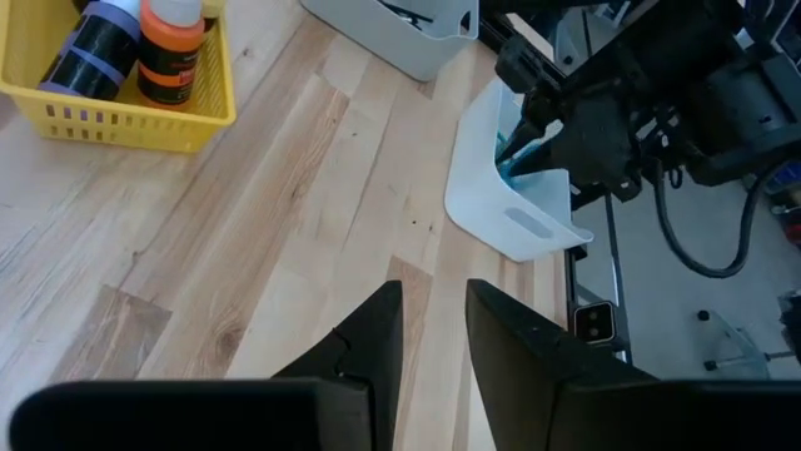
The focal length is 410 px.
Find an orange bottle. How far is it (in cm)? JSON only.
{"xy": [170, 44], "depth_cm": 24.0}
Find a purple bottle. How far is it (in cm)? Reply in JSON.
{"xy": [95, 60], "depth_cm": 23.8}
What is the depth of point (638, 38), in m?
0.300
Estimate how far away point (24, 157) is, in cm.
23.5
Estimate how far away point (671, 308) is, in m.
2.504
